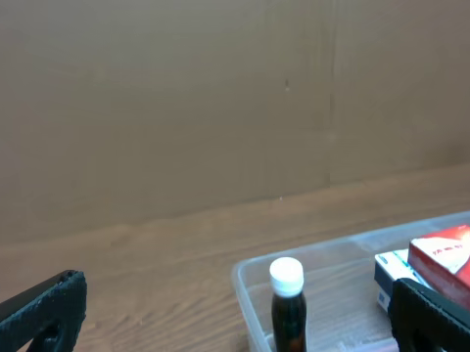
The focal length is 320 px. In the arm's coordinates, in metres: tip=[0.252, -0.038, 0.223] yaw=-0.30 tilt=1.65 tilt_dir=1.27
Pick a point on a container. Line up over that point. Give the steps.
Container: at (348, 319)
Spot straight below the gripper: below the image
Offset right in the image ≈ 0.116 m
Offset up in the image ≈ 0.207 m
Image right, in the arm's axes = (cos(yaw), sin(yaw)) = (cos(-0.30), sin(-0.30)) = (0.955, -0.296)
Image up, in the arm's axes = (-sin(yaw), cos(yaw)) = (0.296, 0.955)
Move = offset right × image right + offset up × image up = 0.116 × (0.955, -0.296) + 0.207 × (0.296, 0.955) = (0.172, 0.163) m
New position = tip + move = (0.252, -0.038) + (0.172, 0.163) = (0.424, 0.125) m
Distance to move = √(0.172² + 0.163²) = 0.237 m
Lined up before the move (within 0.02 m)? 0.237 ≥ 0.02, so no
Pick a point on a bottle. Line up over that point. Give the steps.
Bottle: at (287, 269)
Spot straight below the gripper: below the image
Offset right in the image ≈ 0.038 m
Offset up in the image ≈ 0.157 m
Image right, in the arm's axes = (cos(yaw), sin(yaw)) = (cos(-0.30), sin(-0.30)) = (0.955, -0.296)
Image up, in the arm's axes = (-sin(yaw), cos(yaw)) = (0.296, 0.955)
Move = offset right × image right + offset up × image up = 0.038 × (0.955, -0.296) + 0.157 × (0.296, 0.955) = (0.083, 0.139) m
New position = tip + move = (0.252, -0.038) + (0.083, 0.139) = (0.335, 0.101) m
Distance to move = √(0.083² + 0.139²) = 0.162 m
Lined up before the move (within 0.02 m)? 0.162 ≥ 0.02, so no
